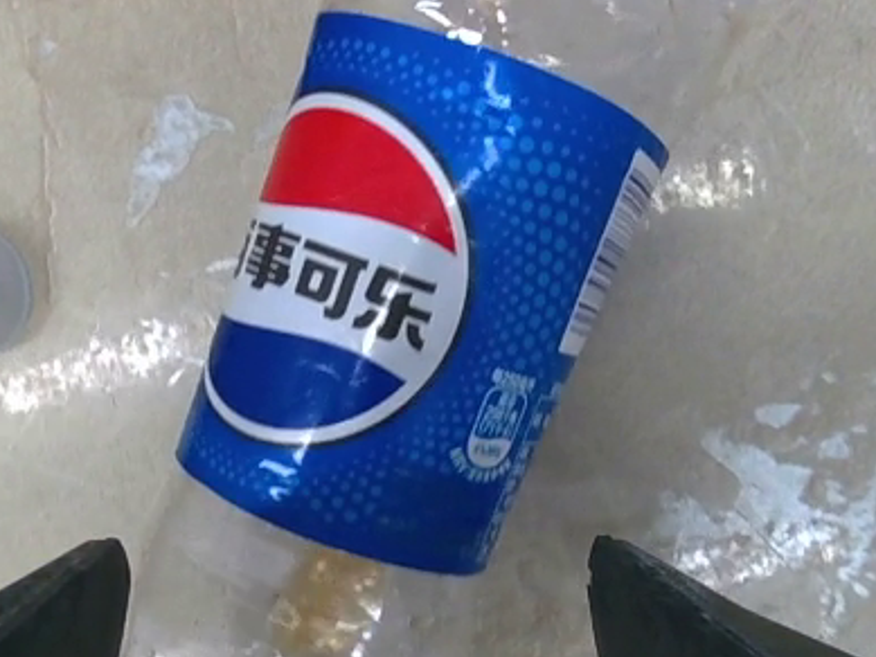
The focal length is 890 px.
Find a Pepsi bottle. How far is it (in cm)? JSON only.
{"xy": [512, 52], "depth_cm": 12.6}
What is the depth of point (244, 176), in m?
0.186
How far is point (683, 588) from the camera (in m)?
0.116
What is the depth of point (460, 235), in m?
0.124
